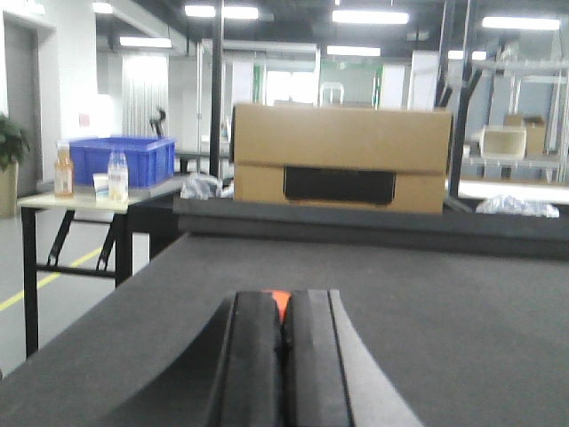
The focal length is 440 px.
- length (the brown cardboard box seen at [332, 141]): 0.5 meters
- the brown cardboard box seen at [332, 141] breadth: 0.2 meters
- the brown cardboard box seen at [332, 141] or the blue crate seen at [148, 155] farther away: the blue crate
- estimated 3D distance, the brown cardboard box seen at [332, 141] to the blue crate seen at [148, 155]: 0.9 meters
